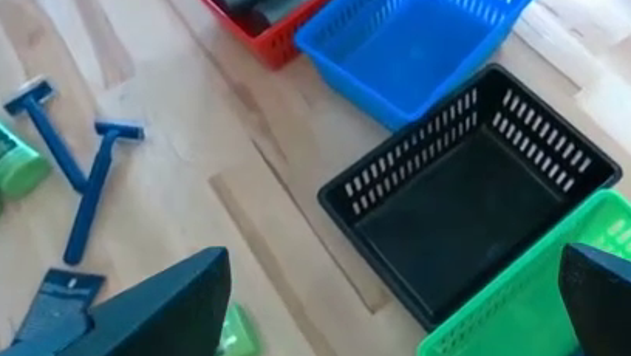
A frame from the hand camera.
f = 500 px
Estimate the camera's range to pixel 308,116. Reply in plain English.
From where the picture was taken, pixel 308,116 is about 40.5 cm away.
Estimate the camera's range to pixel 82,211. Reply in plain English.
From where the picture was taken, pixel 82,211 is about 38.6 cm away.
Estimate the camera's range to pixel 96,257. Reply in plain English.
From where the picture was taken, pixel 96,257 is about 38.1 cm away.
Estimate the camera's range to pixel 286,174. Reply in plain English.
From where the picture was taken, pixel 286,174 is about 38.6 cm away.
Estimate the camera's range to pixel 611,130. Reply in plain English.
From where the picture was taken, pixel 611,130 is about 35.9 cm away.
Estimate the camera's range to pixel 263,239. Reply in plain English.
From where the picture was taken, pixel 263,239 is about 36.7 cm away.
